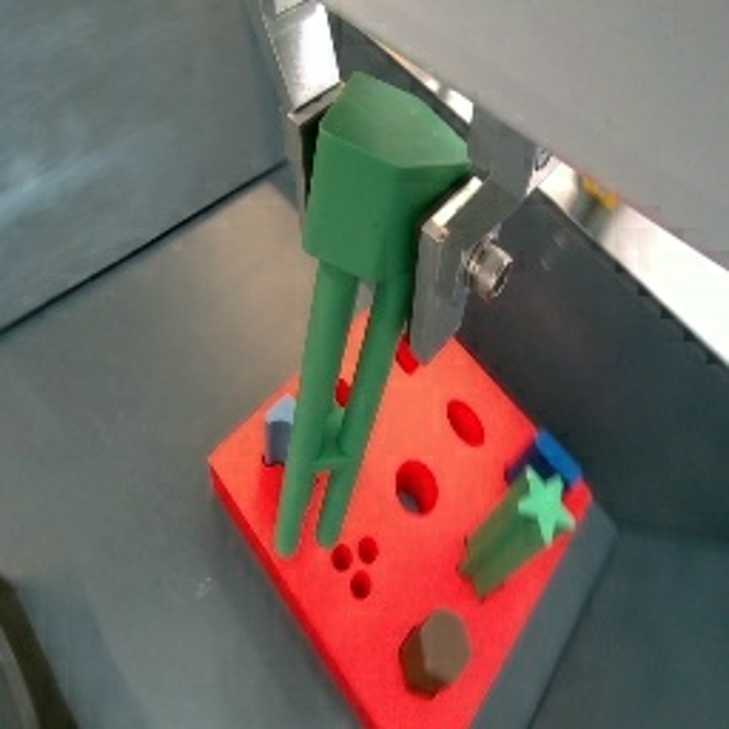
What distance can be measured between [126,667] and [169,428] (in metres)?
0.15

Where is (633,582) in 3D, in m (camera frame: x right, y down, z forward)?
(0.242, 0.143, 0.383)

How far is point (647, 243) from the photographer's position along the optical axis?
1.259 ft

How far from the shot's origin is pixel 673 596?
360 mm

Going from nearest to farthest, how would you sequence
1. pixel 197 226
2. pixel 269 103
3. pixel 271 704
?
pixel 271 704, pixel 197 226, pixel 269 103

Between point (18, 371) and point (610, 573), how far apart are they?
554 mm

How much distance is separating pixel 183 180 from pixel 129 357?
168mm

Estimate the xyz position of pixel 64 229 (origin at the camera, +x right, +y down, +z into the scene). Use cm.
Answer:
(-28.5, -9.9, 43.0)

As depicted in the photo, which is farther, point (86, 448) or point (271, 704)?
point (86, 448)

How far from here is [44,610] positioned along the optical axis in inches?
12.81

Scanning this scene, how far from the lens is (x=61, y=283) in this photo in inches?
16.97

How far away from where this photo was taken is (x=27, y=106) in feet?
1.35

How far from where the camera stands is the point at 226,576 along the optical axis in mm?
355

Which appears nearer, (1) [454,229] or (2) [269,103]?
(1) [454,229]

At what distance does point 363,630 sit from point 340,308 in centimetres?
22.7

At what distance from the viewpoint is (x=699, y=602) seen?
0.35m

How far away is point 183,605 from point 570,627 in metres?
0.32

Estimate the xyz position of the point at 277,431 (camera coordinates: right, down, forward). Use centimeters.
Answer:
(-5.6, 3.6, 31.7)

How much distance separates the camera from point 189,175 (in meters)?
0.50

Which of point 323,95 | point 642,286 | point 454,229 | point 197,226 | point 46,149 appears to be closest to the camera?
point 454,229

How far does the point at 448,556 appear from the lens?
1.113 feet

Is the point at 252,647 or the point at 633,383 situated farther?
the point at 633,383

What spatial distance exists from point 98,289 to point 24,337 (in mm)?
72
